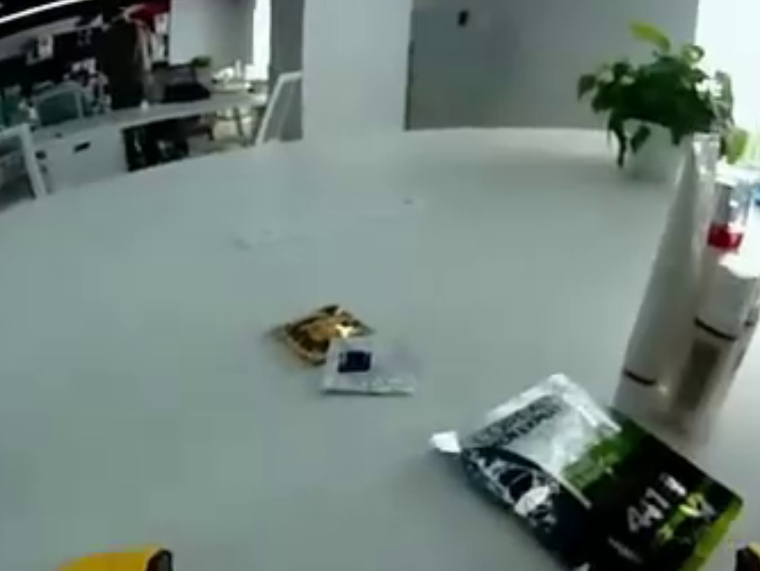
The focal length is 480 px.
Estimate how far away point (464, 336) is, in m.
0.379
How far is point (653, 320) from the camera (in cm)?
27.0
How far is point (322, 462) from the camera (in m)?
0.263
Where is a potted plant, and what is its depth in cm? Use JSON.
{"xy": [660, 99], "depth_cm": 85.1}
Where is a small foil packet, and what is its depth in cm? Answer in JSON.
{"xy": [361, 366], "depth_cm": 33.7}
